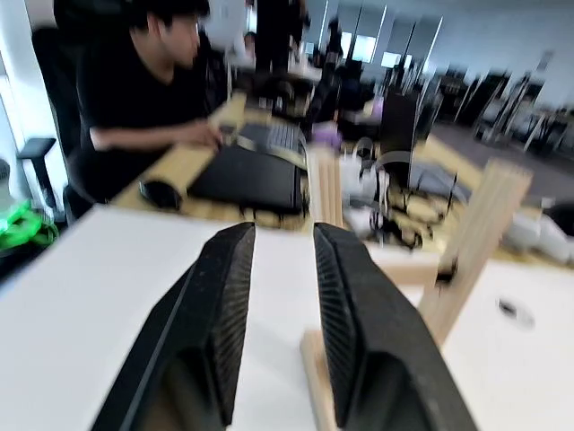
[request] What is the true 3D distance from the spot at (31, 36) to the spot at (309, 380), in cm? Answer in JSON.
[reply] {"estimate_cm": 153.1}
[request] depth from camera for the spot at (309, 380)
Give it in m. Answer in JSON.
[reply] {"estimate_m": 0.291}
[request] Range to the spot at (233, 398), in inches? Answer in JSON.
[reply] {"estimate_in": 2.7}
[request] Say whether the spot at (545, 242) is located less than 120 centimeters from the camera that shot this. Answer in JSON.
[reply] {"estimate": true}
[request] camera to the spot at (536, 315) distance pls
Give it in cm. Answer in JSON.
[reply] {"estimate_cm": 43.6}
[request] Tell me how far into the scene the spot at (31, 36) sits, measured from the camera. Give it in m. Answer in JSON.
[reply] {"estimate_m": 1.021}
